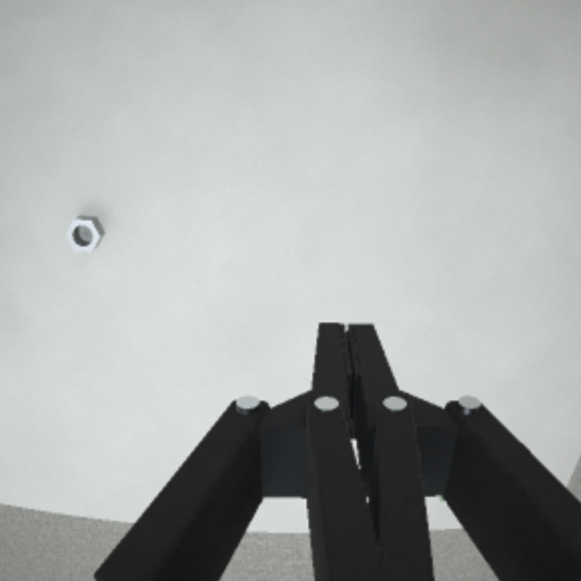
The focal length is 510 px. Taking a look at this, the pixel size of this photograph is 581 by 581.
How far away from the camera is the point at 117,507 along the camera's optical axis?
0.31 metres

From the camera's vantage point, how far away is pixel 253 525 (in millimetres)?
313

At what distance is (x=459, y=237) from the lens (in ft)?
0.80

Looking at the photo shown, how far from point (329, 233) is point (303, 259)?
0.02m

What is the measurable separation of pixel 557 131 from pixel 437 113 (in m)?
0.07

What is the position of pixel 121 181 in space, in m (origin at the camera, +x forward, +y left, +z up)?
(0.231, 0.081, 0.053)

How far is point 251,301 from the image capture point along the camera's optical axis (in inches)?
10.04

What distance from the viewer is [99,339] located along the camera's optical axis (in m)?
0.26

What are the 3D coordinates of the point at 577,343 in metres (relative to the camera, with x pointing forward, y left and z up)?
(0.268, -0.171, -0.030)

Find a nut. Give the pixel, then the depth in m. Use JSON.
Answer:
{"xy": [79, 241], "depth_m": 0.237}

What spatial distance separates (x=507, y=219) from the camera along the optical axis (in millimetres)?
241

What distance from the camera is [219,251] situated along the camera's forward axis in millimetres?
245

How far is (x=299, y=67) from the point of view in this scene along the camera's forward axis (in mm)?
215
